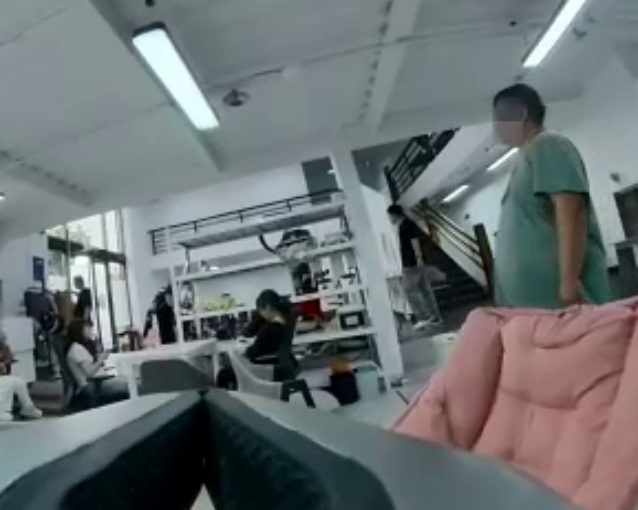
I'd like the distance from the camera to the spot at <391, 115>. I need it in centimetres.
405.9

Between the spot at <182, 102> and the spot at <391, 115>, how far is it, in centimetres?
278.0

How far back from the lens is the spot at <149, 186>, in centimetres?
384.3

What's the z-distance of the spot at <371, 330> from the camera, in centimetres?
330.9

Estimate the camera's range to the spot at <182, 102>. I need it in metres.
2.100

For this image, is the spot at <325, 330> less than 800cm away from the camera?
Yes

